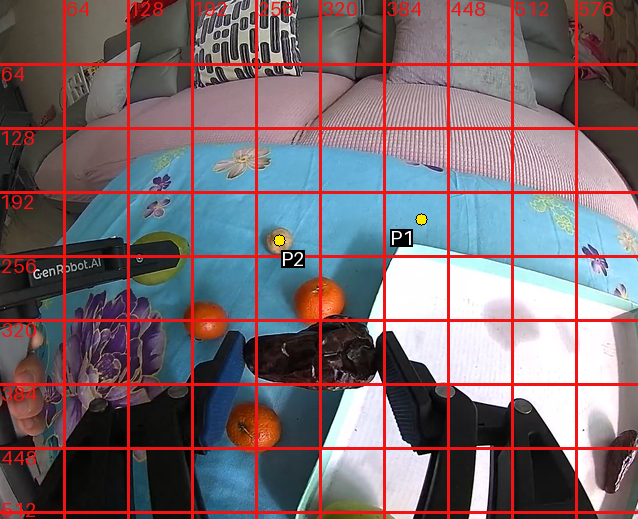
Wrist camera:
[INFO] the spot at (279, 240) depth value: 254 millimetres.
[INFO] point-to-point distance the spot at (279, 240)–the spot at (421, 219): 147 millimetres.
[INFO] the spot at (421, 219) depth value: 275 millimetres.
